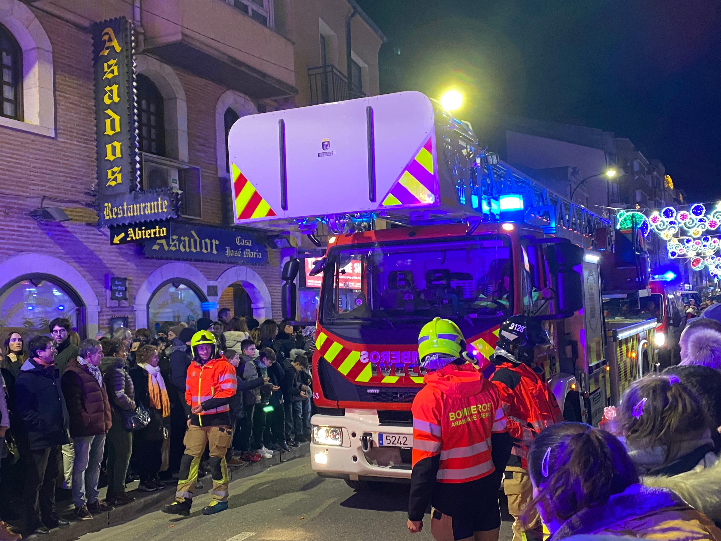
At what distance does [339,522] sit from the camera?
19.5 feet

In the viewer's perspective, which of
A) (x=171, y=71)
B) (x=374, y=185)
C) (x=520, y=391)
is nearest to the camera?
(x=520, y=391)

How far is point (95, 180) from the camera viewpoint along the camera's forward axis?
1068 cm

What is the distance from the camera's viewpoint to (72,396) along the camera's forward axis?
20.9ft

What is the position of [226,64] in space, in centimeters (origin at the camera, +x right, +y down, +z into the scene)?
(-267, -410, 1274)

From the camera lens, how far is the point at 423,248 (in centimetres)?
643

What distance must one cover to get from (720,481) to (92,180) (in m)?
10.4

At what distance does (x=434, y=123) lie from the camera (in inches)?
211

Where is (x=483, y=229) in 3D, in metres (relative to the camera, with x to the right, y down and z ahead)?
(1.21, -0.40, 6.27)

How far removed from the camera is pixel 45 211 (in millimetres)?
9609

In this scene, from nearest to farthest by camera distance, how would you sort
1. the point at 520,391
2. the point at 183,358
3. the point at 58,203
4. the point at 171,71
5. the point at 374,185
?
the point at 520,391
the point at 374,185
the point at 183,358
the point at 58,203
the point at 171,71

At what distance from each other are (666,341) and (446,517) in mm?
12133

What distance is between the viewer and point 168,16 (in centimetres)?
1148

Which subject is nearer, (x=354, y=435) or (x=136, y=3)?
(x=354, y=435)

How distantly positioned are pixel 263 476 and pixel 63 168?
5.85 metres

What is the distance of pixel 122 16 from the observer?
1096 centimetres

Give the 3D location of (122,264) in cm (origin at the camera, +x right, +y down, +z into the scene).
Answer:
(-411, -11, 1107)

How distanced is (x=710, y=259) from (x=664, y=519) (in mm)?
45162

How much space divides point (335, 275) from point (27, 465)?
341 centimetres

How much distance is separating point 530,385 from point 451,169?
2159 millimetres

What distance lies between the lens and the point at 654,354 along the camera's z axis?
12375mm

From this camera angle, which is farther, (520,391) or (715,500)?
(520,391)

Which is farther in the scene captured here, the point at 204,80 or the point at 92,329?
the point at 204,80
